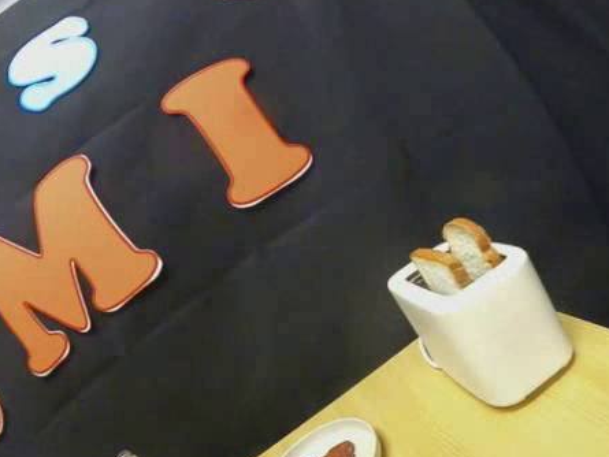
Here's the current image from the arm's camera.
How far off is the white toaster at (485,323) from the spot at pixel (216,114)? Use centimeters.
about 59.6 centimeters
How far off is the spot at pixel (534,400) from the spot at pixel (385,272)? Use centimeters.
about 41.1 centimeters
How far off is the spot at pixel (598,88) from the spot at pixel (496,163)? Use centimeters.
about 25.6 centimeters
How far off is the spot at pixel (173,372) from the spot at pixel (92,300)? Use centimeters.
about 21.0 centimeters
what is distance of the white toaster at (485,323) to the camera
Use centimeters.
about 36.5 centimeters
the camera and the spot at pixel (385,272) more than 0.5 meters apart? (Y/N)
Y
